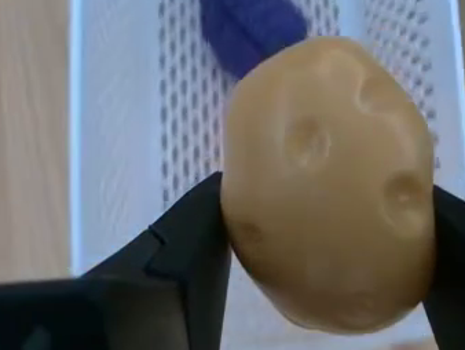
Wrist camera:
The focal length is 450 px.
### Before I go further, how long is the tan-brown oval toy potato?
1. 2.3 in
2. 1.5 in
1. 2.3 in

### Jaw opening for the tan-brown oval toy potato?
1. 0.9 in
2. 1.5 in
2. 1.5 in

### The tan-brown oval toy potato and the dark purple lumpy toy: which one is nearer to the camera?
1. the tan-brown oval toy potato
2. the dark purple lumpy toy
1. the tan-brown oval toy potato

### I'd like to know the distance between the dark purple lumpy toy @ 255,22 and the tan-brown oval toy potato @ 329,157.
1. 5.6 in
2. 8.5 in
3. 12.9 in
1. 5.6 in

